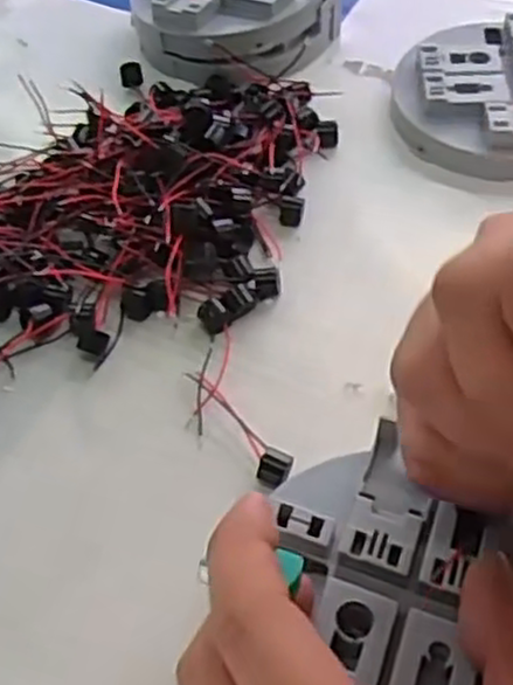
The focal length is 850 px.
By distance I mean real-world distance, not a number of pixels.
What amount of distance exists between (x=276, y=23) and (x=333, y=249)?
13.3 cm

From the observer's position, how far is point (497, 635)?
0.750 ft

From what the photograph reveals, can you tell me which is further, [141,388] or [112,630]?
[141,388]

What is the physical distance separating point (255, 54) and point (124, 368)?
0.19 meters

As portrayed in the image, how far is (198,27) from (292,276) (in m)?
0.15

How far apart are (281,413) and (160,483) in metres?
0.05

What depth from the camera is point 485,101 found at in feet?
1.26

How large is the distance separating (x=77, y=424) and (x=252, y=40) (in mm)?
219

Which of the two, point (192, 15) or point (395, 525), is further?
point (192, 15)

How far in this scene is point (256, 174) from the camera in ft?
1.19

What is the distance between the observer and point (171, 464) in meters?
0.30

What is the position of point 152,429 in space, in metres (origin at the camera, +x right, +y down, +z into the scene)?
(-0.038, 0.032, 0.310)

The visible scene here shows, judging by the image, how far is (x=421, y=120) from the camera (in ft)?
1.27

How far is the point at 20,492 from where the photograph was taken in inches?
11.70

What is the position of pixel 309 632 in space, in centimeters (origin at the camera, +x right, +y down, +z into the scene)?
(1.2, 6.5, 19.7)

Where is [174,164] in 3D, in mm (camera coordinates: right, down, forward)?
(-35, -76, 357)

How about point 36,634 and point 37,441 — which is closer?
point 36,634

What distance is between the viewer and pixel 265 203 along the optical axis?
0.37 metres

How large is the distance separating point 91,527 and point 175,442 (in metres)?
0.04

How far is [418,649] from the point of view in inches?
9.55

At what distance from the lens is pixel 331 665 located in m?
0.19

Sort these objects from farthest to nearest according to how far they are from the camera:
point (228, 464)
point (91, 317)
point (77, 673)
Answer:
point (91, 317)
point (228, 464)
point (77, 673)

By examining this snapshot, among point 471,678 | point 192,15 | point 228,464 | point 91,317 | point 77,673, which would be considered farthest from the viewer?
point 192,15
